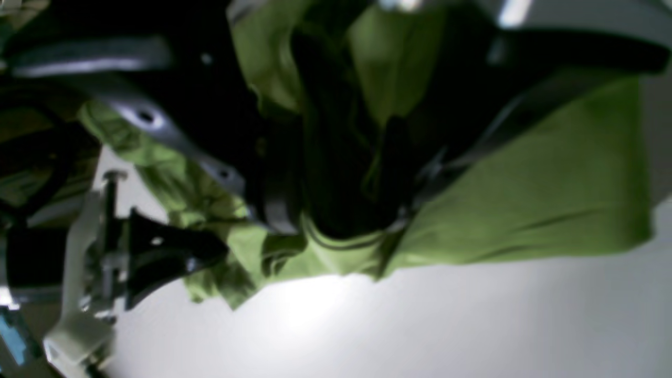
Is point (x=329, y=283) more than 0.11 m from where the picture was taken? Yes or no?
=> Yes.
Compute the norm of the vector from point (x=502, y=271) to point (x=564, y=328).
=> 0.040 m.
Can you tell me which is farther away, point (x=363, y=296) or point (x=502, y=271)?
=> Point (x=363, y=296).
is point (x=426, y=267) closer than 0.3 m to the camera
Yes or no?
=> Yes.
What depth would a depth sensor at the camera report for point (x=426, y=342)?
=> 0.195 m.
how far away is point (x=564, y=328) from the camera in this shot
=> 0.147 m.
